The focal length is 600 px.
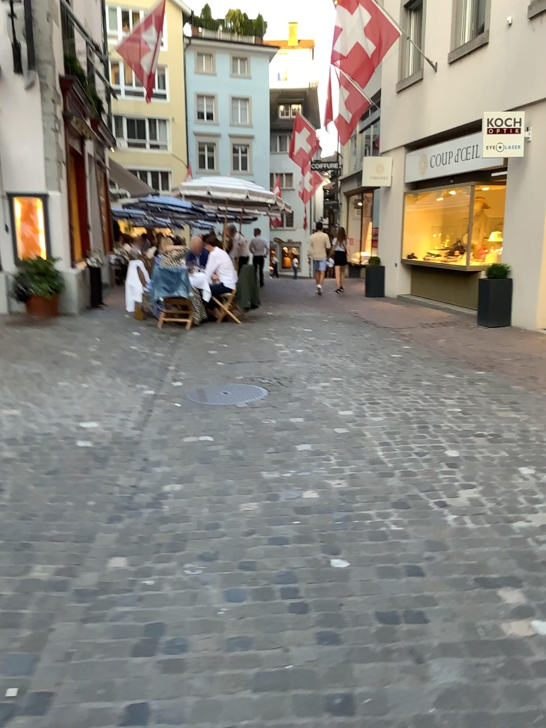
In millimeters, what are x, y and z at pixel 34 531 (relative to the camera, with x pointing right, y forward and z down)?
(-1085, 2748, 803)

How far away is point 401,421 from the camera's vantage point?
434 cm

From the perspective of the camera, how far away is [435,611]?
7.09ft

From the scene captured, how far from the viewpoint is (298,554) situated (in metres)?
2.55

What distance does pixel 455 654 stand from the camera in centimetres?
195

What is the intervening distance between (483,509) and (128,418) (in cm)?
258

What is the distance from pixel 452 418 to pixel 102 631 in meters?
3.08

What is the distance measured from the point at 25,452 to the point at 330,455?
1867mm

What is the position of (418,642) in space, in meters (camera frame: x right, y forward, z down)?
(0.49, 2.00, 0.95)

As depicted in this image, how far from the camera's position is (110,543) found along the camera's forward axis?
2.68 meters

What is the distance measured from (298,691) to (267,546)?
86 cm

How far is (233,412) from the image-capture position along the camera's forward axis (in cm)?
458

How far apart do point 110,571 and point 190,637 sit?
0.56 metres

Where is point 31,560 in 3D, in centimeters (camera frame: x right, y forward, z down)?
(-101, 252, 86)

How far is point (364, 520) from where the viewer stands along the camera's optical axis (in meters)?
2.85

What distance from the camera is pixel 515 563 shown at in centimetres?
249

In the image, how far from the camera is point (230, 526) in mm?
2834

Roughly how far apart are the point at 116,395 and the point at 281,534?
2658 mm
